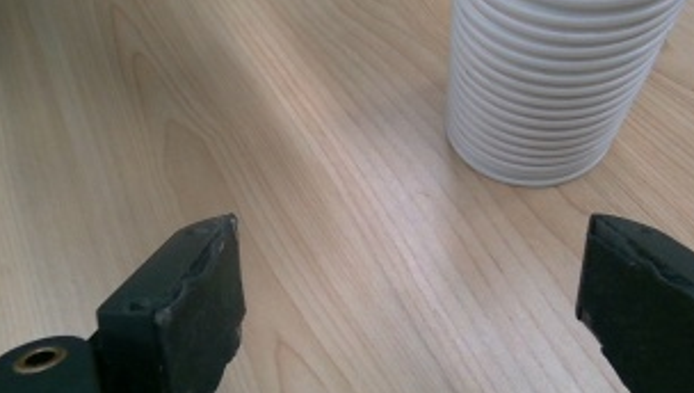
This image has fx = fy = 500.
(1) What distance is there between the spot at pixel (562, 263) and the spot at pixel (624, 318) (centimeters)? A rough figure will do.
Solution: 11 cm
(2) Which one's further back, the spot at pixel (594, 51) or the spot at pixel (615, 133)?
Solution: The spot at pixel (615, 133)
(3) Please tell me whether the spot at pixel (163, 83) or the spot at pixel (624, 318) is farther from the camera.
Solution: The spot at pixel (163, 83)
(4) camera to the spot at pixel (172, 158) distance pls
Measure in centimeters. A rough figure will do.
Solution: 24 cm
(5) does the spot at pixel (562, 263) exceed 40 cm in distance from the camera
Yes or no?
Solution: No
(6) how far away is the spot at pixel (231, 257) from the camera in this shot
Measure in centimeters. A rough figure will do.
Solution: 9 cm
